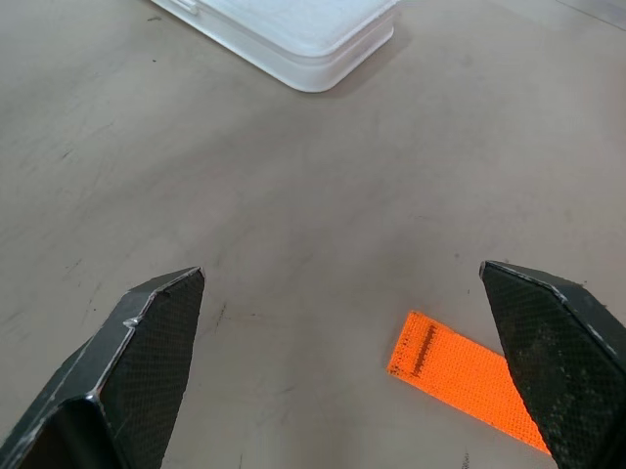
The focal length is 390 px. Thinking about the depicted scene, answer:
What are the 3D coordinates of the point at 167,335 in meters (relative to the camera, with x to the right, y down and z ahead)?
(-0.028, 0.021, 0.078)

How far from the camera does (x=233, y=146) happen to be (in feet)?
0.553

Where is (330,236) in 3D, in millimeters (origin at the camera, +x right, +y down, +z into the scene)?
(9, 1, 150)

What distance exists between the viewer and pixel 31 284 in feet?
0.432

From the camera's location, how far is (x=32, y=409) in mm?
56

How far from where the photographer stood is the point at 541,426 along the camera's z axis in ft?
0.250

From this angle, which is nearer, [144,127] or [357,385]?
[357,385]

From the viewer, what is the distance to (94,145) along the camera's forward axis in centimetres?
16.4

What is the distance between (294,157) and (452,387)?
108mm

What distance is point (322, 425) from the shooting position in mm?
117

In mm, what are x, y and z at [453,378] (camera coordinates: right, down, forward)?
(47, 47, 124)

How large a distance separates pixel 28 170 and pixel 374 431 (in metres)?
0.165

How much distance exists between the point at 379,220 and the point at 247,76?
99 millimetres

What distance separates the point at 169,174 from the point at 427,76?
0.461 feet

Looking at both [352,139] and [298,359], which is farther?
[352,139]

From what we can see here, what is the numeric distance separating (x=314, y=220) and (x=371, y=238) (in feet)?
0.077

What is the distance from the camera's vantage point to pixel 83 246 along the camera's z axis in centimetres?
14.0

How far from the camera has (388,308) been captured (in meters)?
0.136

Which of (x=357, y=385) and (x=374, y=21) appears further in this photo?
(x=374, y=21)

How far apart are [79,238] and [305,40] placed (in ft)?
0.425

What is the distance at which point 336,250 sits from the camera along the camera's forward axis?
147mm
